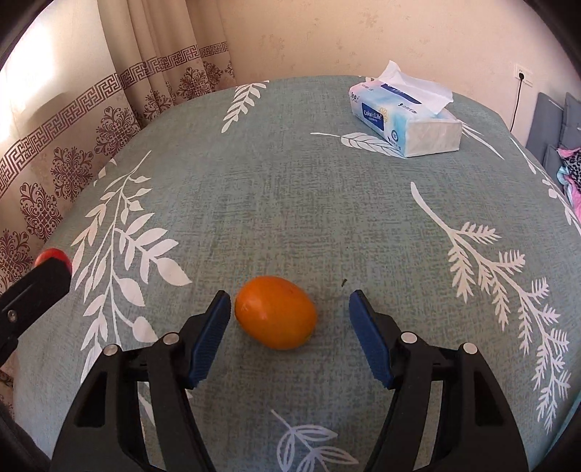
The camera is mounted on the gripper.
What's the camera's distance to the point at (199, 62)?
Roughly 506 mm

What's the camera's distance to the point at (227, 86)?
Roughly 838 mm

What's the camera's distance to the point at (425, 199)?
Roughly 159 mm

